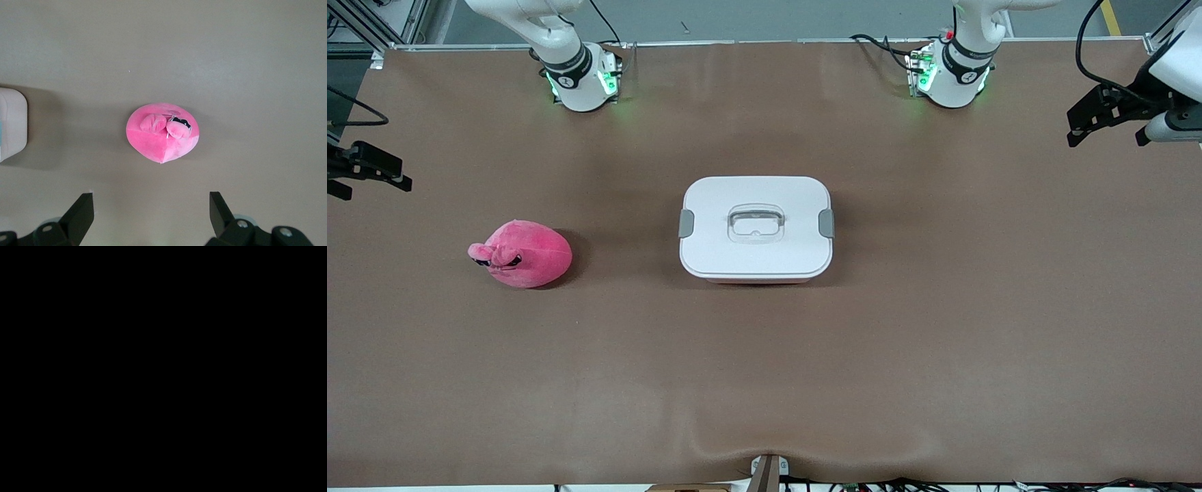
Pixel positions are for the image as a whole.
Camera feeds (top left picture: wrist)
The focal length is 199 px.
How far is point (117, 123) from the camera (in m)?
0.597
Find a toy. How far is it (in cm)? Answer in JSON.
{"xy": [162, 134], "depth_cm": 43.5}
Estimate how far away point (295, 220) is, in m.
0.623
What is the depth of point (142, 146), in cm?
47.7
